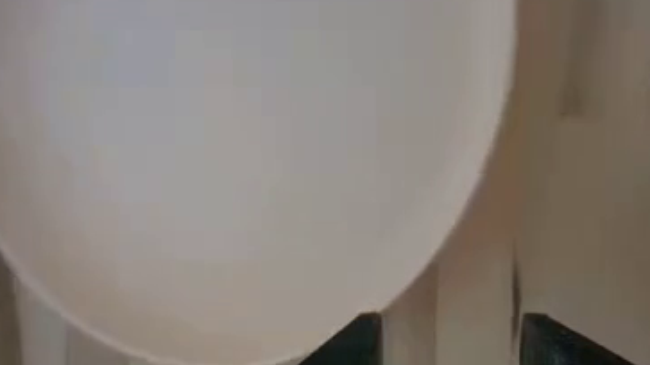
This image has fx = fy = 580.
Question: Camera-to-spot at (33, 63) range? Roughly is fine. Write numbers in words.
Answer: two hundred two millimetres

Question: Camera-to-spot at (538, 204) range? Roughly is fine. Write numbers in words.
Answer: one hundred thirty-eight millimetres

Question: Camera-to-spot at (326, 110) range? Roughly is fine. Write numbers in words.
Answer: one hundred sixty millimetres

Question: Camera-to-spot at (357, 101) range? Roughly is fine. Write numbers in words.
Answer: one hundred fifty-six millimetres

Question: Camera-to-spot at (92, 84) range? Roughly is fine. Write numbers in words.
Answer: one hundred ninety-three millimetres

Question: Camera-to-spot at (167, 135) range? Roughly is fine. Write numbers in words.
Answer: one hundred eighty-three millimetres

